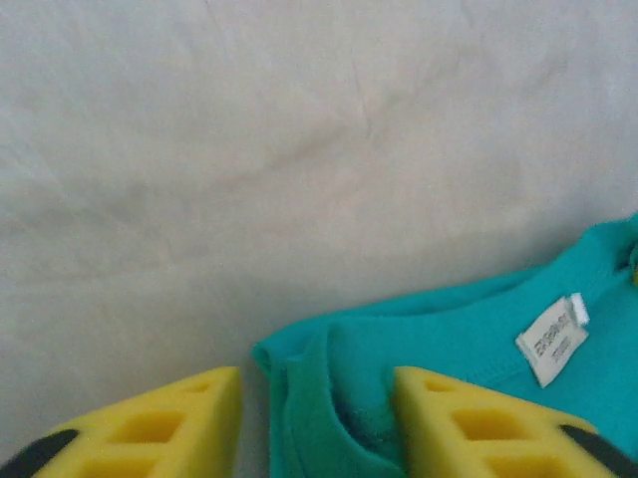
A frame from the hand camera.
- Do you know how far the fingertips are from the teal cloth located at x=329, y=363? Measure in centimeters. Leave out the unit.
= 0.9
